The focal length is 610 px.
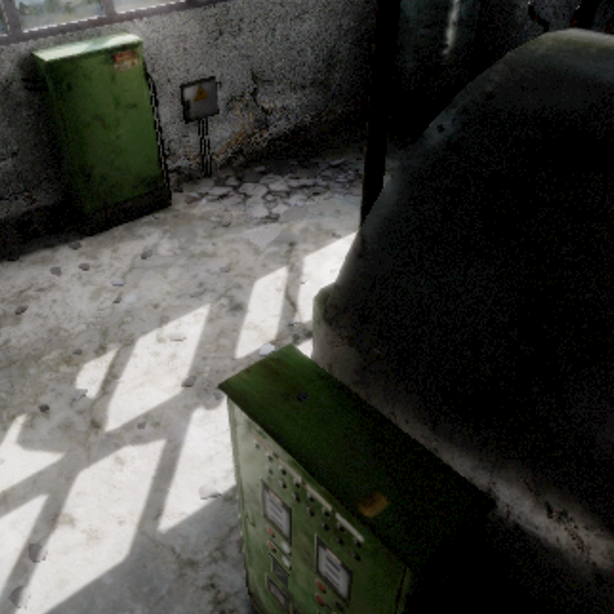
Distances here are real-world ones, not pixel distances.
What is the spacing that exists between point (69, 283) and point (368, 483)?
6.44 meters

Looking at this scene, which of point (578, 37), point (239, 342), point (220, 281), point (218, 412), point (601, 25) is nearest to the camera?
point (578, 37)

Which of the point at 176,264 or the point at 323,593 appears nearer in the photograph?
the point at 323,593

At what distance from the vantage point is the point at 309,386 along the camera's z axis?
316cm

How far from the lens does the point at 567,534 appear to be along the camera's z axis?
2623 mm

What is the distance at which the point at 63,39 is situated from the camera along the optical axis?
26.0 feet

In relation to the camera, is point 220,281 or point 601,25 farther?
point 601,25

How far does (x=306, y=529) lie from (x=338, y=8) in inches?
391

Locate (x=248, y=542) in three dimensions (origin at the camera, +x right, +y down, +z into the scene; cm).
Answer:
(-40, 156, 397)

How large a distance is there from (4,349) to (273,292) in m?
3.30

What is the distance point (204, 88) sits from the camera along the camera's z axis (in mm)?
9618

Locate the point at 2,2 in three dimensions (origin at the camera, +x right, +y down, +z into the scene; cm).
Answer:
(-367, -363, 729)

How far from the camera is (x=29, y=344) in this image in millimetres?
7055

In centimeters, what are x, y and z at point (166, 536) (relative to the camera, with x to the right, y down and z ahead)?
(-122, 198, 514)

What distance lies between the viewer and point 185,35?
906cm

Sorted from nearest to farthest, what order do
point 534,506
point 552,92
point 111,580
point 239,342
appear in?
point 534,506
point 552,92
point 111,580
point 239,342

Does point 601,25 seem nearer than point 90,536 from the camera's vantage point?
No

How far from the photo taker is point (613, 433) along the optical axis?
2473mm

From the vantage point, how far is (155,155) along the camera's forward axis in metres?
9.09

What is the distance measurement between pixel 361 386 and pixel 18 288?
20.3ft

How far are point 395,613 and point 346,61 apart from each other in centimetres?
1057

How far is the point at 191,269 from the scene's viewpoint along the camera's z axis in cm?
829

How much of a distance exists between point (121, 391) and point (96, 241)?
10.5ft
